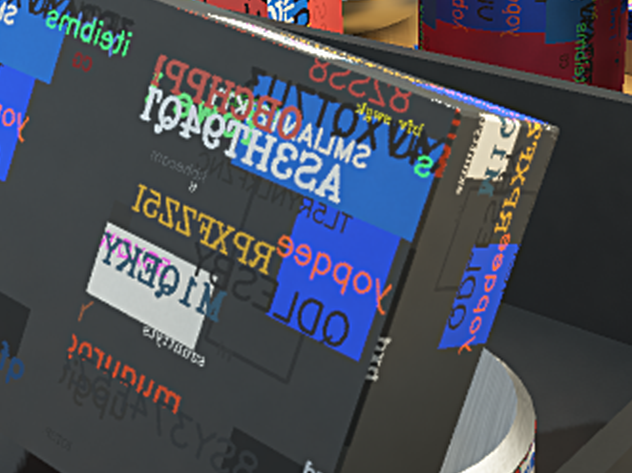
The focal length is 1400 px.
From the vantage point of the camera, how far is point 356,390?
23.2 cm

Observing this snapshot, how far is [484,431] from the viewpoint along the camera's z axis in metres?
0.308

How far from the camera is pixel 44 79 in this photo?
0.269 metres

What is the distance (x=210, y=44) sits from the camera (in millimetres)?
248

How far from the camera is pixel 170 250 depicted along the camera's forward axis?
25.2 cm

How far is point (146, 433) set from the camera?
0.836 feet

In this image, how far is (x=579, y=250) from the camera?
405 millimetres

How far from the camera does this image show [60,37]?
267 millimetres
